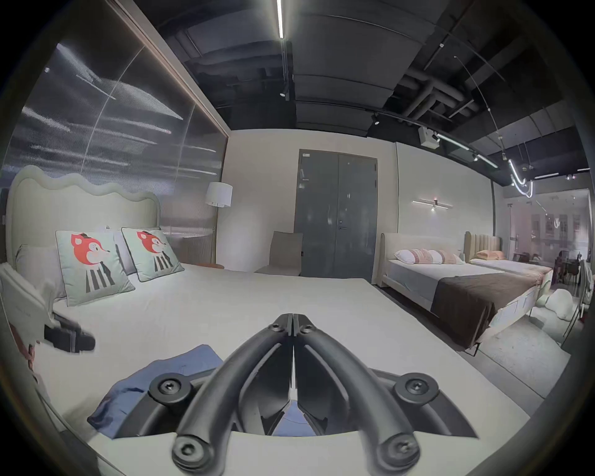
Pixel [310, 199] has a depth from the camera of 2.911 meters.
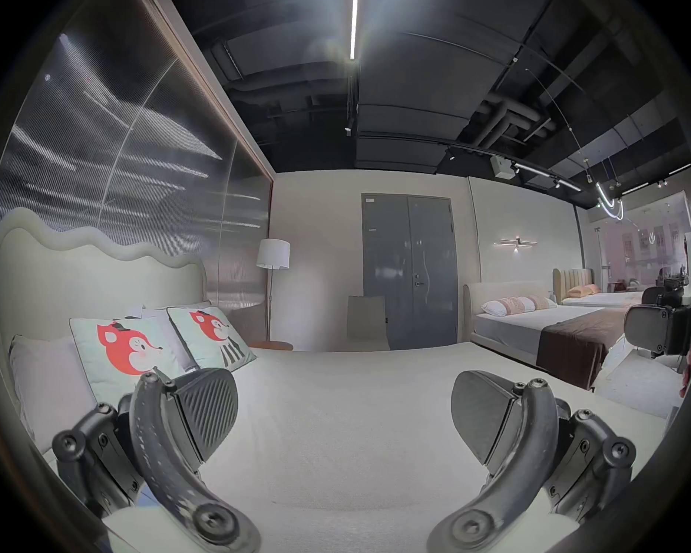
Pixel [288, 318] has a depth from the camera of 2.813 meters.
